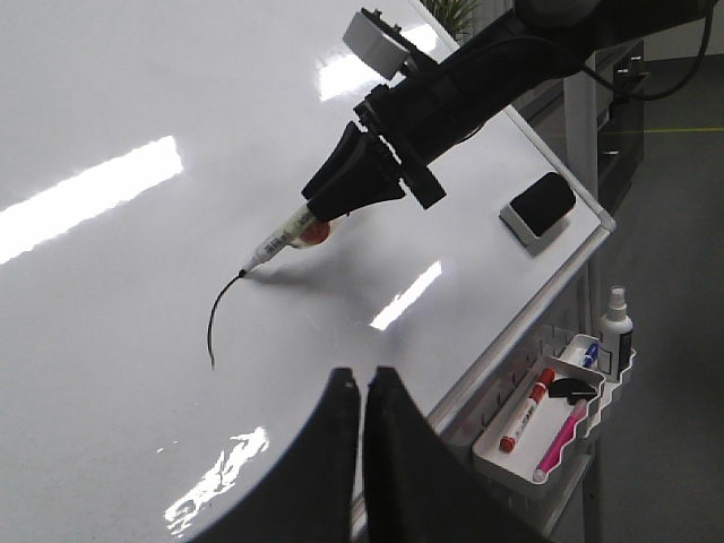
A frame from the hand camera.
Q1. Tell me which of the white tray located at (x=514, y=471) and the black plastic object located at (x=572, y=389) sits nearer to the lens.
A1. the white tray

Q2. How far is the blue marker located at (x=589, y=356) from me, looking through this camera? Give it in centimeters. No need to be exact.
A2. ~79 cm

